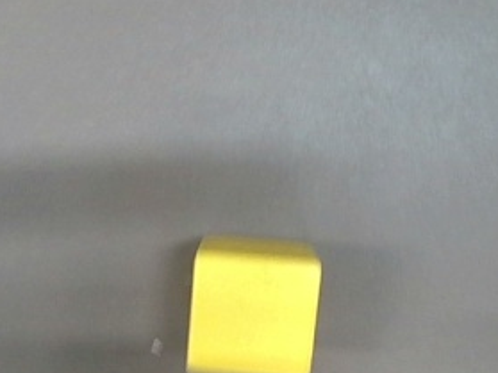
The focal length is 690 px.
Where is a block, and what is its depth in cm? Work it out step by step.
Pixel: (254, 298)
Edge pixels: (192, 304), (316, 316)
Span in the image = sqrt((316 - 192)^2 + (316 - 304)^2) = 125 px
Real span: about 5.0 cm
Distance = focal length * real span / span in the image = 690 * 5.0 / 125 = 27.6 cm
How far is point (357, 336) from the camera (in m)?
0.326
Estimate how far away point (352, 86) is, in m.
0.308
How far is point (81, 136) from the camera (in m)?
0.315
